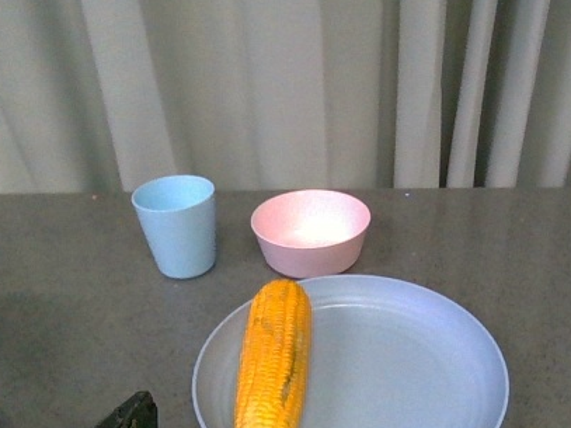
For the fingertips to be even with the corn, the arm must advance 20.9 centimetres.
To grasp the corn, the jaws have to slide left.
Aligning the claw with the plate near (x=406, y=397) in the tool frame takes 3.9 centimetres to the right and 20.8 centimetres down.
